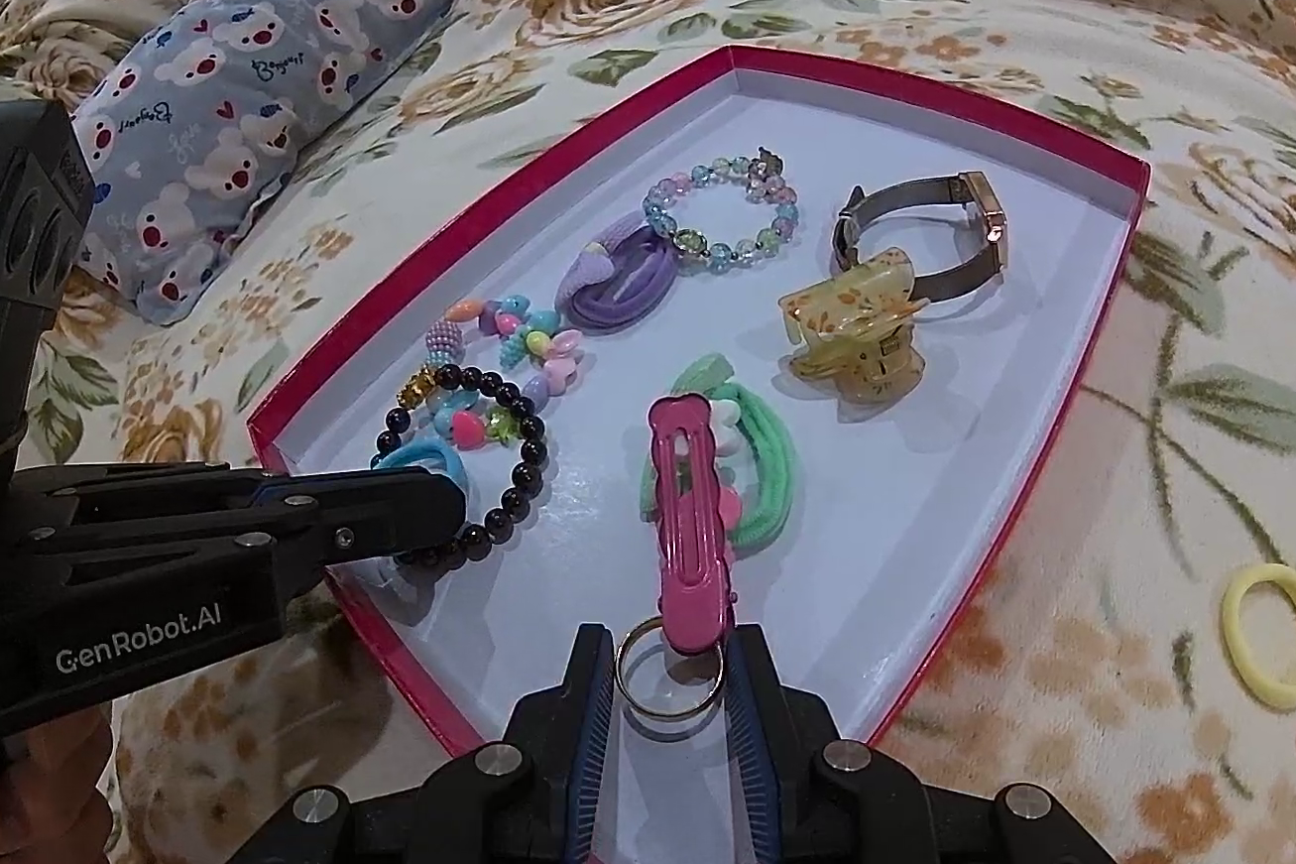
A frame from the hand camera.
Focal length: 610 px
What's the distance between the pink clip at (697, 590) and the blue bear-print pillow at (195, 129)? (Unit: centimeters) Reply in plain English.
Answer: In the real scene, the pink clip at (697, 590) and the blue bear-print pillow at (195, 129) are separated by 60.0cm, point to point.
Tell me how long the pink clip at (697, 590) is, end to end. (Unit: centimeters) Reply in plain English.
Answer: The longest side of the pink clip at (697, 590) is approximately 5.8cm.
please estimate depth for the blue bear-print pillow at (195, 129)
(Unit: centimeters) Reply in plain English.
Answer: The camera is separated from the blue bear-print pillow at (195, 129) by 36.0cm.
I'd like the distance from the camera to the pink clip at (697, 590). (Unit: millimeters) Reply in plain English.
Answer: The estimated depth of the pink clip at (697, 590) from the camera is 125mm.
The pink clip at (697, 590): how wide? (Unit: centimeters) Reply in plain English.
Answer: The estimated width of the pink clip at (697, 590) is 1.4cm.
